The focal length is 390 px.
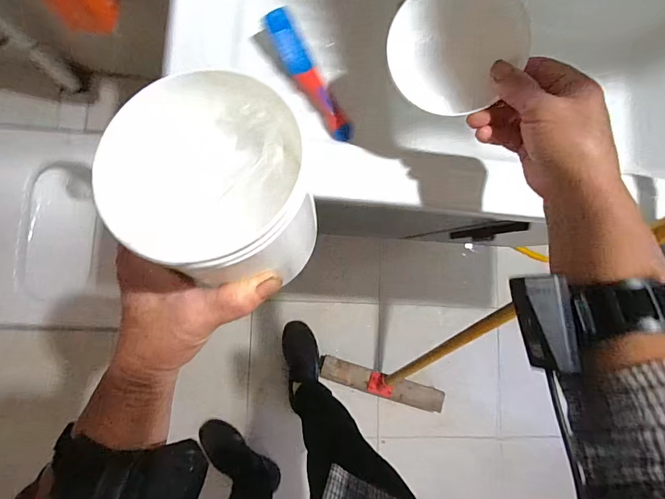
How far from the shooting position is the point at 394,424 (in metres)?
1.164

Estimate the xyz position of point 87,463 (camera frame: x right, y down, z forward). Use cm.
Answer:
(-15.6, 13.5, 23.9)

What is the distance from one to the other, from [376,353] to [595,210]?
3.002 feet

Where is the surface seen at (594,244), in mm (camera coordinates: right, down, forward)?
(184, -5, 295)

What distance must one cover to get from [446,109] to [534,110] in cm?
6.9

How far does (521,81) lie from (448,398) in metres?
1.002

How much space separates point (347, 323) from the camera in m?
1.154

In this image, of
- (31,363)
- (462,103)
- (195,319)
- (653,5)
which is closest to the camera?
(195,319)

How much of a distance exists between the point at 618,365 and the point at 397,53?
286mm

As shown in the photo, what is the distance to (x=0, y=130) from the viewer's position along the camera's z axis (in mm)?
1044

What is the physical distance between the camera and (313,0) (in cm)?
49.5

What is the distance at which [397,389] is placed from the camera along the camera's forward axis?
3.549 feet

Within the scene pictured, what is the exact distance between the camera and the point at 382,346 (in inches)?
45.14

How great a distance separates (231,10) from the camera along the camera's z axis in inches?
16.14

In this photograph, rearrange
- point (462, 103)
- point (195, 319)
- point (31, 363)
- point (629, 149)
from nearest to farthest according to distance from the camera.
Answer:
point (195, 319), point (462, 103), point (629, 149), point (31, 363)

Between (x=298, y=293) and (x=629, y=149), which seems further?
(x=298, y=293)

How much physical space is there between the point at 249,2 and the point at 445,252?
85.8 centimetres

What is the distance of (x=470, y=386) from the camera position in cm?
112.0

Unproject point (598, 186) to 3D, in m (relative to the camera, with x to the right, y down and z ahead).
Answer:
(0.187, -0.046, 0.291)

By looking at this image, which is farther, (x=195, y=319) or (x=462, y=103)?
(x=462, y=103)

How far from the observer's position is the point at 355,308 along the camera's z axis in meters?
1.161

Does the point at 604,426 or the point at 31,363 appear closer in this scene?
the point at 604,426

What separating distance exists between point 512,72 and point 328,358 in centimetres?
91.0
